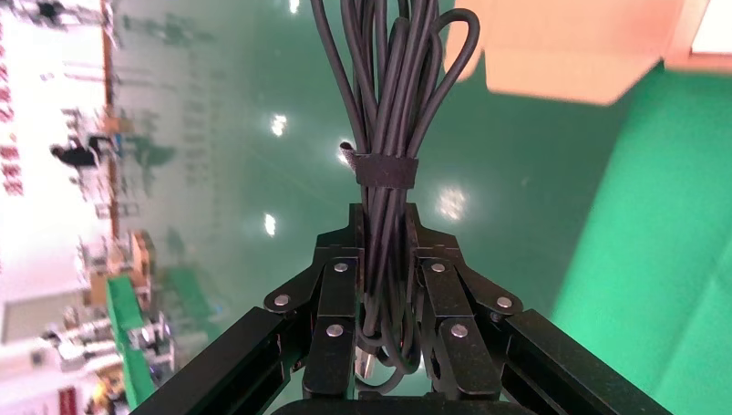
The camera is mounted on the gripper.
Is the spot at column 556, row 80 further back in the scene than the spot at column 716, row 349?
1: No 2: Yes
2: Yes
Work out whether the spot at column 584, row 263 or the spot at column 396, row 149 is the more distant one.
1: the spot at column 584, row 263 2: the spot at column 396, row 149
1: the spot at column 584, row 263
I'm trying to figure out if the spot at column 545, row 141 or the spot at column 424, row 280 is closer to the camera. Which?
1: the spot at column 545, row 141 2: the spot at column 424, row 280
2: the spot at column 424, row 280
Given 0.058 m, is the spot at column 218, row 383 nearer the camera than that?
1: Yes 2: No
2: No
